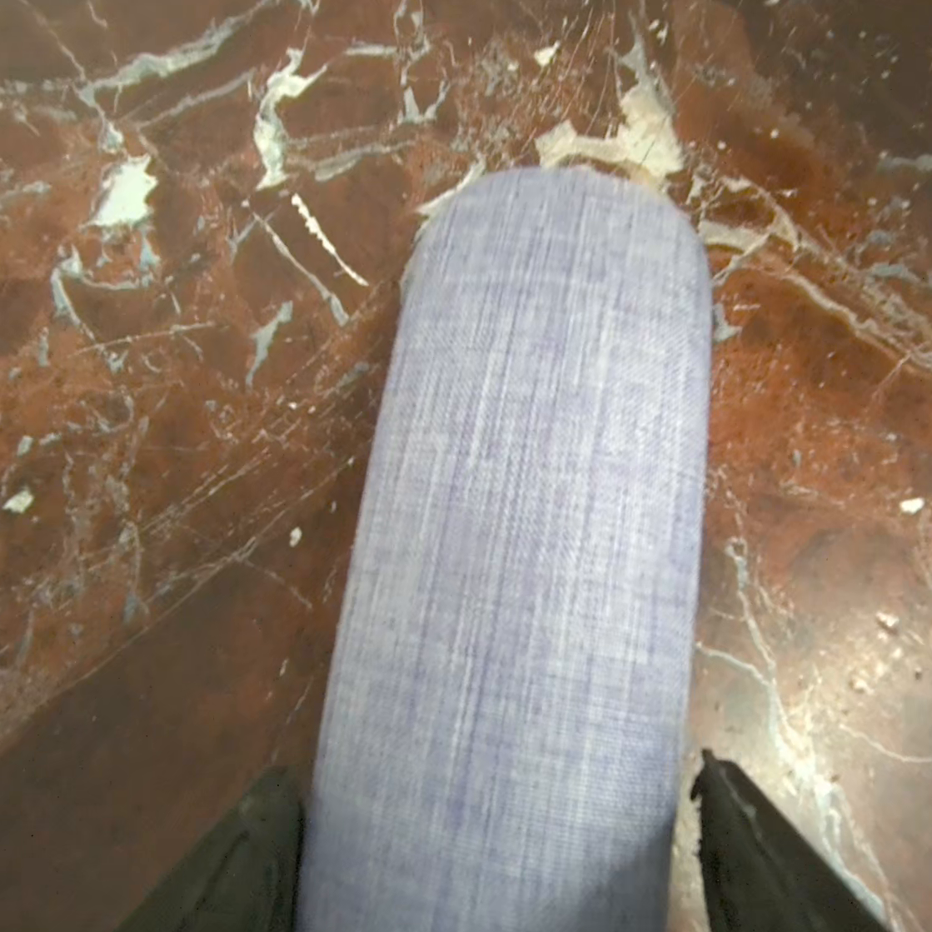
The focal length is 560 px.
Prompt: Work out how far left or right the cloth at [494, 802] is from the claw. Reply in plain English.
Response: The side offset from the fingertips to the cloth at [494, 802] works out to 0.001 m left.

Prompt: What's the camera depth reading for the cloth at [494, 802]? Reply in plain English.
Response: The camera depth at the cloth at [494, 802] is 0.080 m.

